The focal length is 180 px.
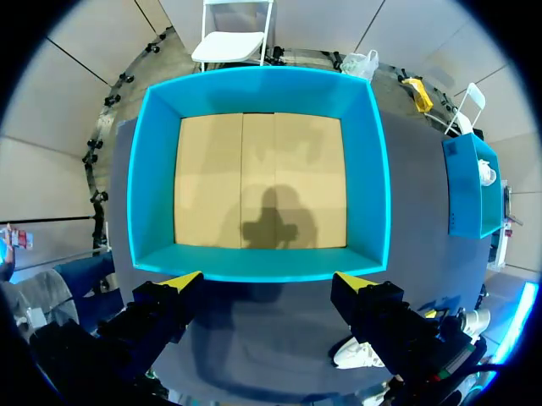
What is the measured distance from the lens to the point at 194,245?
33.8 centimetres

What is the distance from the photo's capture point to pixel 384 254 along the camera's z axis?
8.12 inches

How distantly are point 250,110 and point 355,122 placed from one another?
20.9 centimetres

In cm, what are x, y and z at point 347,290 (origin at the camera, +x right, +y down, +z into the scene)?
(4.1, 4.3, 8.0)

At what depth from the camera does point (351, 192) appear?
32.3 cm

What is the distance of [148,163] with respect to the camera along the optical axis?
0.244m

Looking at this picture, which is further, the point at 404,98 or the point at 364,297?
the point at 404,98

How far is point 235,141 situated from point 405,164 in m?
0.410

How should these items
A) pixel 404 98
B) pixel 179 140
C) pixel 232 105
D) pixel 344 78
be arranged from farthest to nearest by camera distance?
pixel 404 98, pixel 179 140, pixel 232 105, pixel 344 78

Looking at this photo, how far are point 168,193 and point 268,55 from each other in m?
1.409

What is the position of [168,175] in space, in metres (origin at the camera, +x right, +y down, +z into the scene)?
(-0.201, -0.063, 0.315)

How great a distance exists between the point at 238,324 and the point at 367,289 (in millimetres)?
378

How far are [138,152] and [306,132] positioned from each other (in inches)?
12.36

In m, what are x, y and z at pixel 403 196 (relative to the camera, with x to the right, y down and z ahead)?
(0.326, -0.025, 0.346)

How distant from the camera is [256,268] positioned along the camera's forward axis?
0.766 feet

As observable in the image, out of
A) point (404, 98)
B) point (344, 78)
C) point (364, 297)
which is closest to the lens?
point (364, 297)

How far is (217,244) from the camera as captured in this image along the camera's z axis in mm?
338

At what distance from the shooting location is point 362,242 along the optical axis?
27.4 centimetres

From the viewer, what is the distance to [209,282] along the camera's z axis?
34.2 cm

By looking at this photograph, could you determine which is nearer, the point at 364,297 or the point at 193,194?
the point at 364,297

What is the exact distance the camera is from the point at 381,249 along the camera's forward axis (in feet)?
0.701

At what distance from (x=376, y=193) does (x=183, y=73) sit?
166.3 centimetres

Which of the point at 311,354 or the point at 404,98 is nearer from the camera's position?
the point at 311,354
